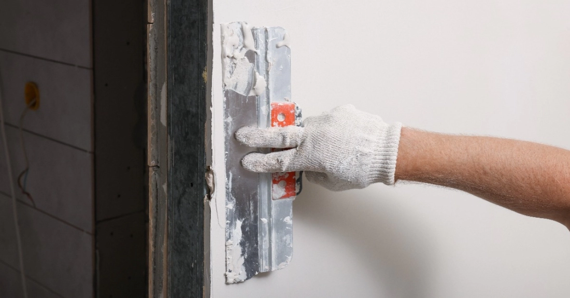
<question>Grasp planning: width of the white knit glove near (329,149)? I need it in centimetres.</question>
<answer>10 centimetres</answer>
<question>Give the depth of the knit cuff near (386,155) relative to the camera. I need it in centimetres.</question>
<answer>88 centimetres</answer>
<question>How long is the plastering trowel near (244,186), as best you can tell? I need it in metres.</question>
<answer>0.32 metres</answer>
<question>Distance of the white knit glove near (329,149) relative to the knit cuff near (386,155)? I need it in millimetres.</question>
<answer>79 millimetres</answer>
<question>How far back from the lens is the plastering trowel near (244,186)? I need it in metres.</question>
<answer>0.88 metres</answer>
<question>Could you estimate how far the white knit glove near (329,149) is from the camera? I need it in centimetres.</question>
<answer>86 centimetres</answer>
